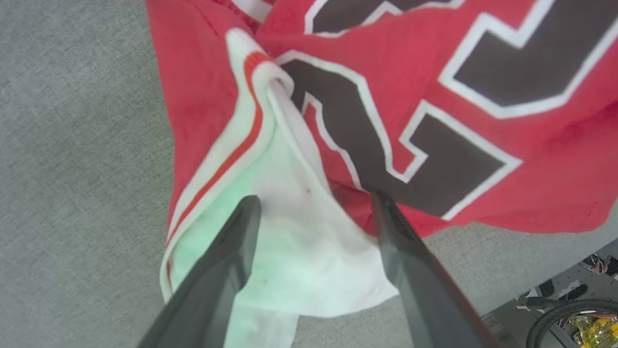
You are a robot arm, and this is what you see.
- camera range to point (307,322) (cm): 19.7
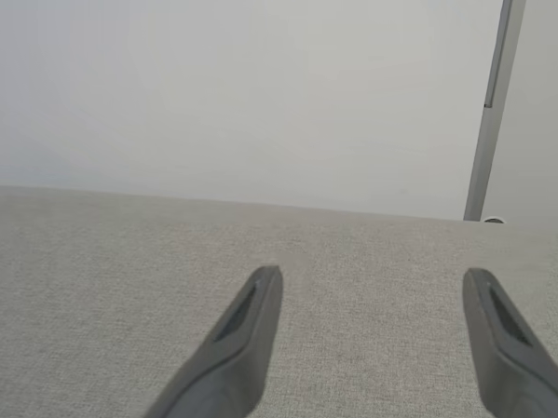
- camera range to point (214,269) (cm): 37.5
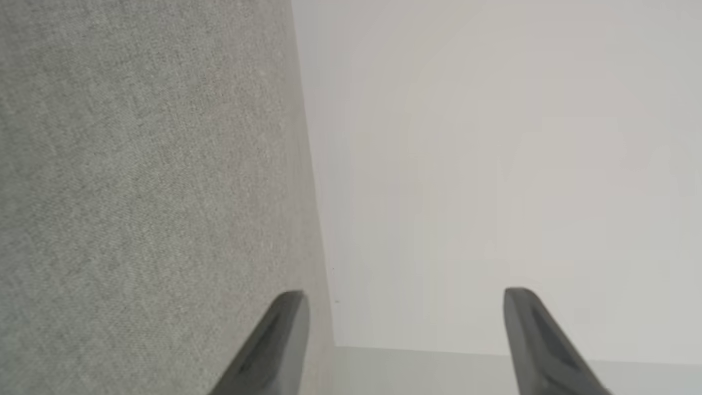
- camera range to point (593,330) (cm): 69.9
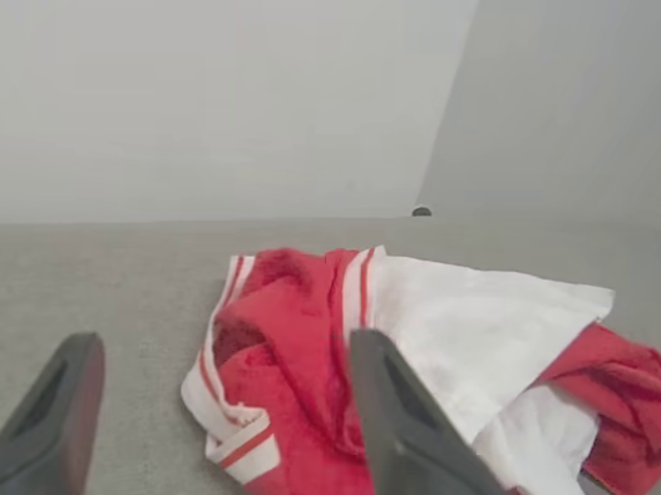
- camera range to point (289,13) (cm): 61.2
